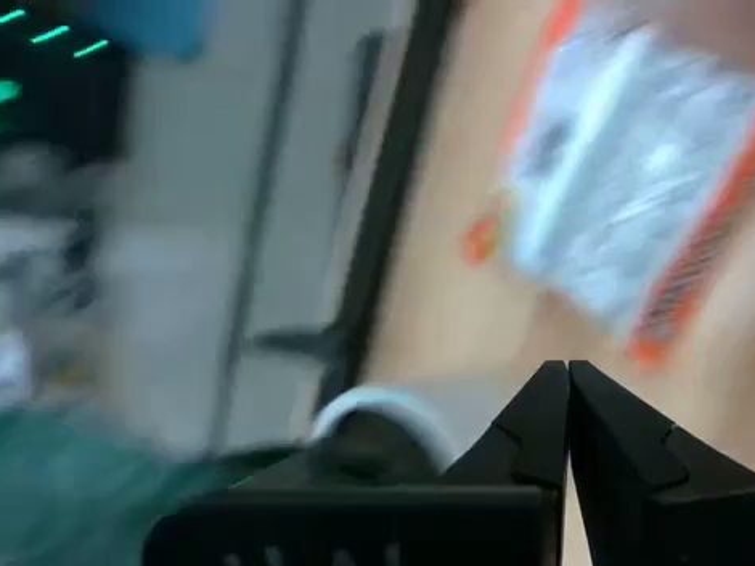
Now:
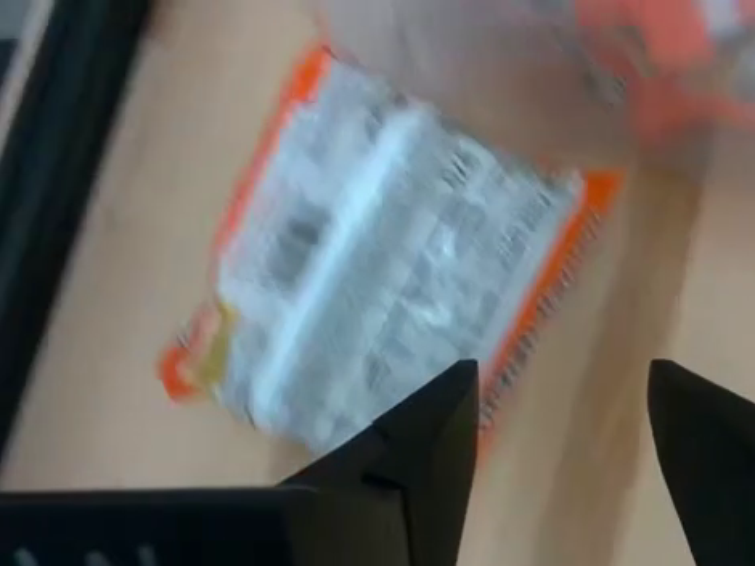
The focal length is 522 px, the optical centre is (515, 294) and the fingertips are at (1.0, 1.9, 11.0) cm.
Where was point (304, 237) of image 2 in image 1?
[559, 137]
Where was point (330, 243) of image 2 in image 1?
[577, 136]
